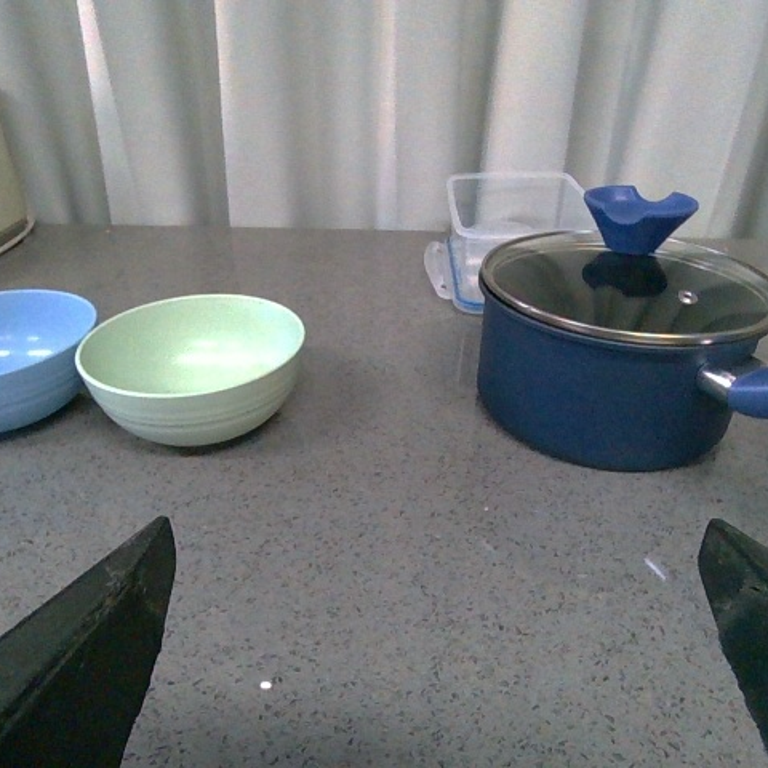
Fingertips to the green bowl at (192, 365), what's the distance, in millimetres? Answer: 366 mm
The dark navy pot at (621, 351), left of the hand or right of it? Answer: right
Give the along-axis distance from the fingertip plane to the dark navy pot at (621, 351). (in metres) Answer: 0.211 m
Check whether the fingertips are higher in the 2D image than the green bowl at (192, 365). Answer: no
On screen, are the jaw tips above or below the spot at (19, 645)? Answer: above
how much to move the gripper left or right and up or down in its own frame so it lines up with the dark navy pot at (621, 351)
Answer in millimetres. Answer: right by 116 mm, then down by 73 mm
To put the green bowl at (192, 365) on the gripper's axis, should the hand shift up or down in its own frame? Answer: down
